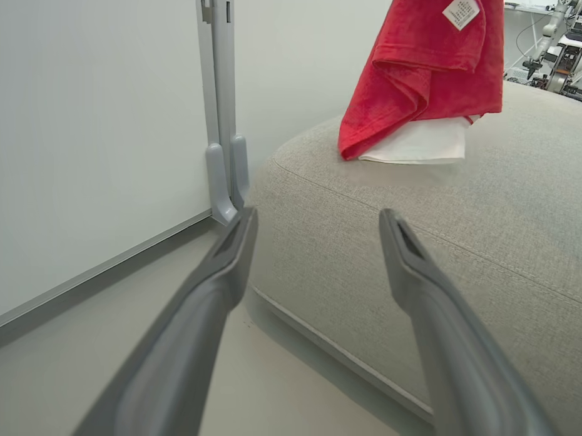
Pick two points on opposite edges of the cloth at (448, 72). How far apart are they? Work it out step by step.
Physical size ≈ 15.8 cm
Opposite edges: (363, 71), (502, 74)
Apparent size = √((502 − 363)² + (74 − 71)²) = 139 px
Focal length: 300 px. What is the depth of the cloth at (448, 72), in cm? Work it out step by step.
Depth = focal length × physical size / apparent size = 300 × 15.8 / 139 = 34.1 cm
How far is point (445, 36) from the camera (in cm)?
31.8
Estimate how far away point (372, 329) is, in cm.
38.0
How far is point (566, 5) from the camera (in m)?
1.773
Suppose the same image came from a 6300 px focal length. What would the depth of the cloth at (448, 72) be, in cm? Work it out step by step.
Depth = focal length × physical size / apparent size = 6300 × 15.8 / 139 = 716.1 cm
